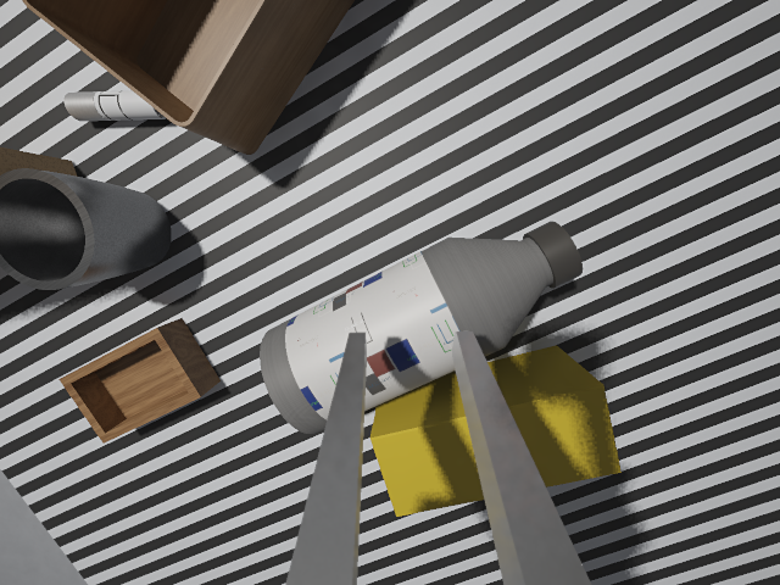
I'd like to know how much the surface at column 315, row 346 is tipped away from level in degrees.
Approximately 32°

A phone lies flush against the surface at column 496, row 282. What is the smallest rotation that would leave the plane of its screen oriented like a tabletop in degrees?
Approximately 33°

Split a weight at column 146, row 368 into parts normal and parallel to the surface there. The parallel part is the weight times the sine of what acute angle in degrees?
Approximately 0°

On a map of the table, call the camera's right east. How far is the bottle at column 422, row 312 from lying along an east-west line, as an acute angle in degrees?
Approximately 28°

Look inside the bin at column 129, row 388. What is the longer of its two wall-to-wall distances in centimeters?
Approximately 7 cm

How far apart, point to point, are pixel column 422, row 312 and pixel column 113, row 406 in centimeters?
Approximately 22 cm

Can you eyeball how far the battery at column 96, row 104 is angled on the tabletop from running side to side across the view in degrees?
Approximately 0°

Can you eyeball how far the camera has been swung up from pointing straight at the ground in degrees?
Approximately 12°

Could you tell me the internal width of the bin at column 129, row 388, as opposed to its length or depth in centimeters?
Approximately 4 cm

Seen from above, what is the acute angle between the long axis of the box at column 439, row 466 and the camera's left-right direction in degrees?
Approximately 17°

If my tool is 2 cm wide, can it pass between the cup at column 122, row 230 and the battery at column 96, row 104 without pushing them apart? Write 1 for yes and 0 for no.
1

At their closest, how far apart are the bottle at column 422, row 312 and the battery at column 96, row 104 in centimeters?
Approximately 13 cm

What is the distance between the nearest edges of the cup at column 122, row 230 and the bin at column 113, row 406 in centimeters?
Approximately 3 cm

